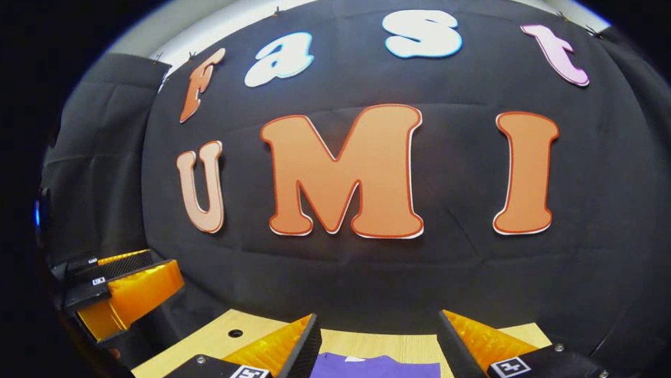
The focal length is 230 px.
1. Which object has the greater depth, the spot at x=274, y=218 or the spot at x=460, y=231? Answer in a sentence.
Of the spot at x=274, y=218 and the spot at x=460, y=231, the camera is farther from the spot at x=274, y=218.
2. The spot at x=547, y=195 and the pale wooden table at x=367, y=345: distance? Answer in a sentence.
The actual distance between the spot at x=547, y=195 and the pale wooden table at x=367, y=345 is close to 64.5 cm.
3. How far away does the pale wooden table at x=367, y=345 sit from the point where this was shot? Answer in a sentence.
The estimated depth of the pale wooden table at x=367, y=345 from the camera is 50.1 cm.
